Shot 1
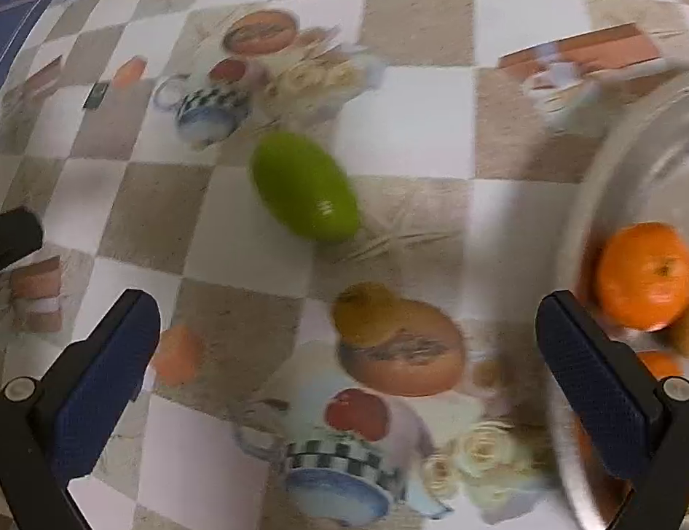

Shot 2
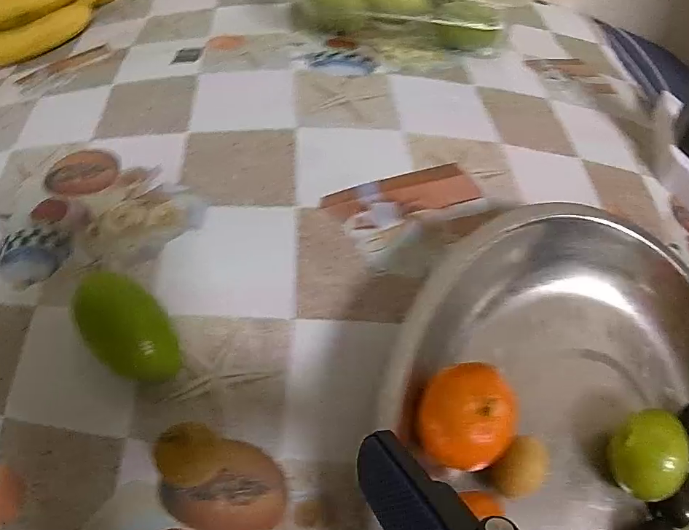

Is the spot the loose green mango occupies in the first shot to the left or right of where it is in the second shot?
right

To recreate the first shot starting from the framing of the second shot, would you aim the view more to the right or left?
left

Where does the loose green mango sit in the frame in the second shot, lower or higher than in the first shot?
lower

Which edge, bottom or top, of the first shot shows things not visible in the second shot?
bottom

